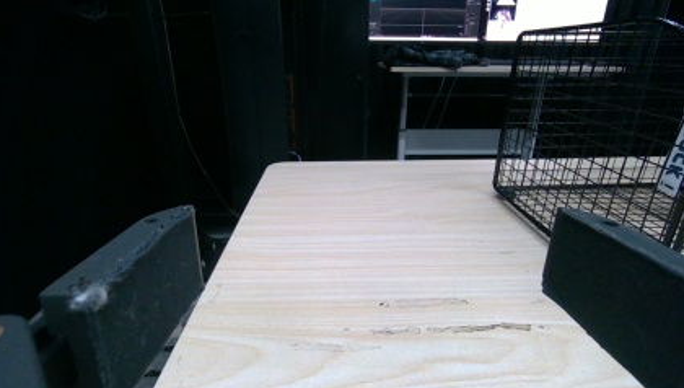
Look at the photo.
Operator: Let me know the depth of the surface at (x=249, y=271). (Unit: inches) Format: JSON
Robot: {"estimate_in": 10.3}
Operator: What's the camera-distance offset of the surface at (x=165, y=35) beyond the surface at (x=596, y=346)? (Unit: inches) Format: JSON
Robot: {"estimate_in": 40.1}
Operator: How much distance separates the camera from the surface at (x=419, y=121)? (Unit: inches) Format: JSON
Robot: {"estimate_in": 79.6}
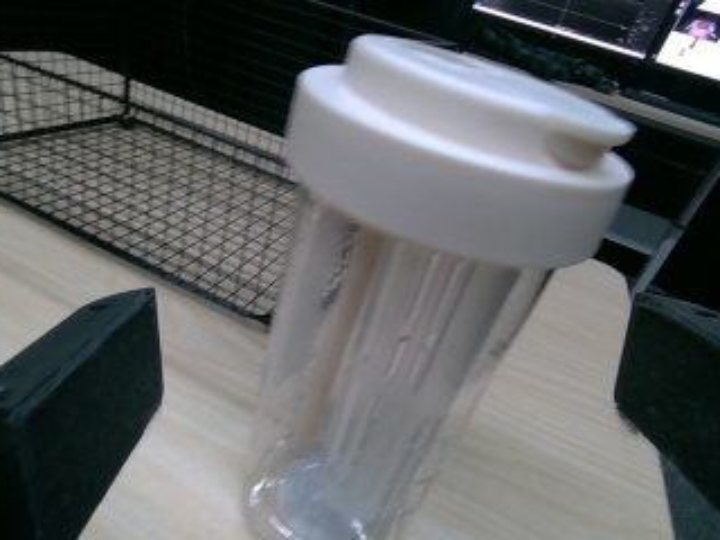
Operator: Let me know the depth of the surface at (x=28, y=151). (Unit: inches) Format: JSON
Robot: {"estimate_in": 15.7}
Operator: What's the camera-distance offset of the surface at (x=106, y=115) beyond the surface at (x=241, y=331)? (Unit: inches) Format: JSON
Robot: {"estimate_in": 9.1}
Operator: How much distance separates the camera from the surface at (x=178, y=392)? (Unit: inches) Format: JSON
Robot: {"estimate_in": 9.3}
